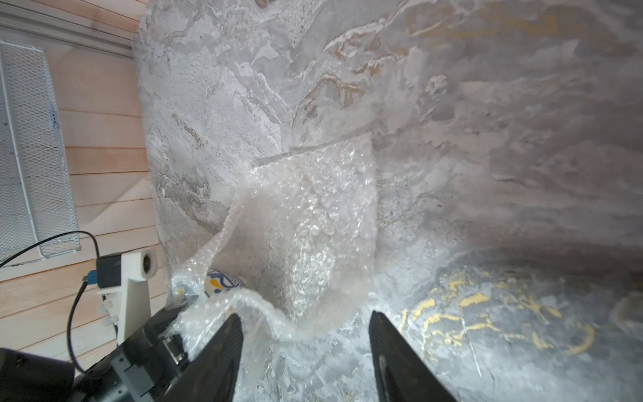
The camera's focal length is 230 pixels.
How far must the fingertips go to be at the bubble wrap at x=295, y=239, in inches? I'd put it at 4.1 inches.
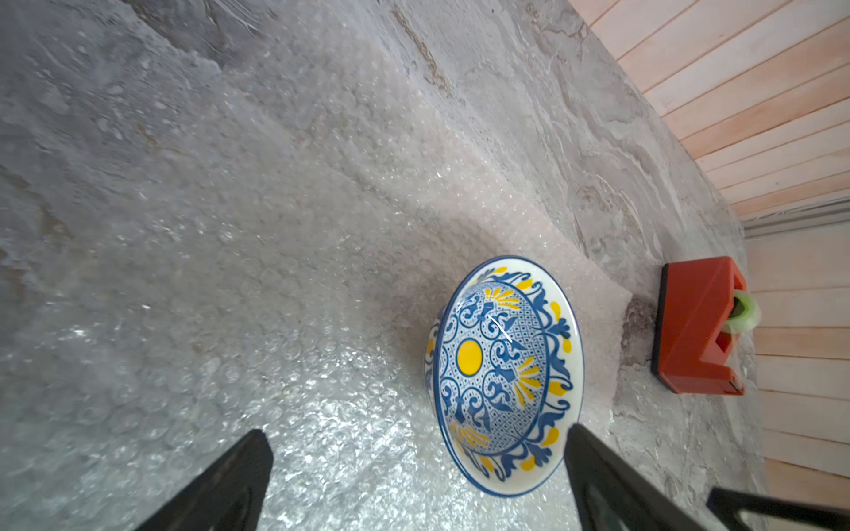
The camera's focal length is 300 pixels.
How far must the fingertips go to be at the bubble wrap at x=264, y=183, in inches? I'd put it at 5.7 inches.
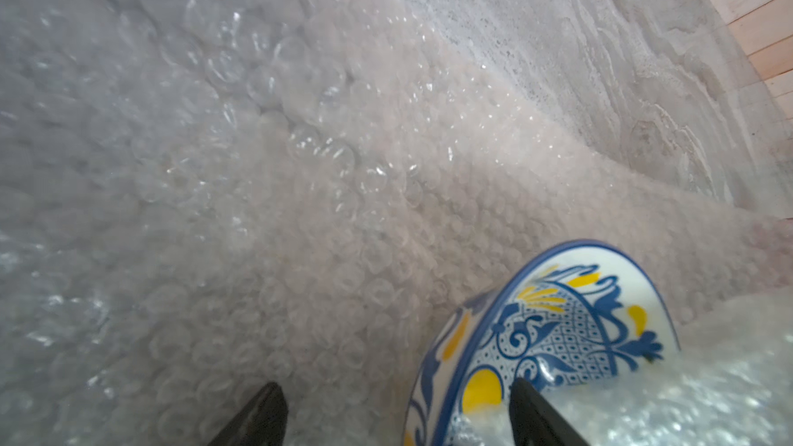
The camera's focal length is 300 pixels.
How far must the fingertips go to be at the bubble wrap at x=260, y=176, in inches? I'd put it at 3.2 inches.
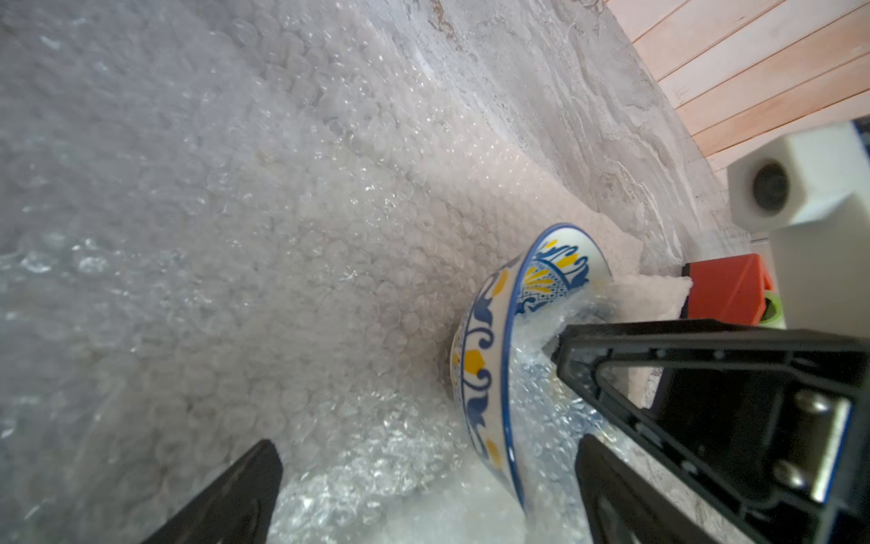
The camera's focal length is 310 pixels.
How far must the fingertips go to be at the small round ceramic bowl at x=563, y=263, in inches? I'd put it at 4.2 inches.
